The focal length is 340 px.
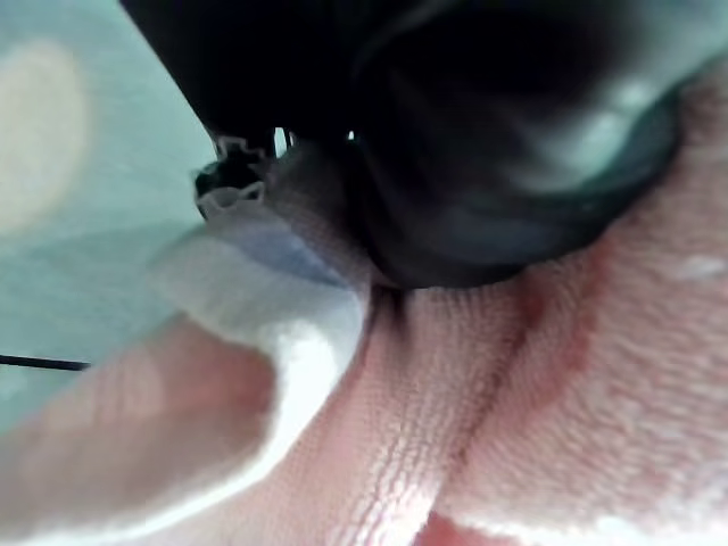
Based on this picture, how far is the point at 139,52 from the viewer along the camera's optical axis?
0.482 feet

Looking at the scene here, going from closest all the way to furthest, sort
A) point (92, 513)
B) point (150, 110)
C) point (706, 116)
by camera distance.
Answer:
point (706, 116) → point (92, 513) → point (150, 110)

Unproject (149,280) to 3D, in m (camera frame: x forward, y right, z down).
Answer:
(0.079, -0.051, -0.001)

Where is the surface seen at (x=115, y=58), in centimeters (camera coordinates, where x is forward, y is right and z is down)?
(14.7, -11.0, -9.7)

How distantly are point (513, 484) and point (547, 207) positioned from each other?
49 mm

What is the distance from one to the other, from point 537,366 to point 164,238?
15.7cm

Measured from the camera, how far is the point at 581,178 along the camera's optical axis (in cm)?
4.8

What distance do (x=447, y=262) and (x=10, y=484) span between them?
0.102 meters

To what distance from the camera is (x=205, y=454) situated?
0.068 m

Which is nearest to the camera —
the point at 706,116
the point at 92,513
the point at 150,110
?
the point at 706,116

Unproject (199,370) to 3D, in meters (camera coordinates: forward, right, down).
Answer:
(0.071, -0.036, 0.017)

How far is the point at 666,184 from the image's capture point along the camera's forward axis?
0.048 metres

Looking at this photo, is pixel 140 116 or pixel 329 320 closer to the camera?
pixel 329 320

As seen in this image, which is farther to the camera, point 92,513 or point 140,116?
point 140,116

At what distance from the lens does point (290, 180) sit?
8.1 cm

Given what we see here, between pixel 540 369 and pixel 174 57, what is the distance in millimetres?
94

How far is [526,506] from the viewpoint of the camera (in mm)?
61

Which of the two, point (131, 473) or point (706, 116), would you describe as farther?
point (131, 473)

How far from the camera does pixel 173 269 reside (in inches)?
3.02

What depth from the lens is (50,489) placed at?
0.231 feet

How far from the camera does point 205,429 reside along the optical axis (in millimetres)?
69
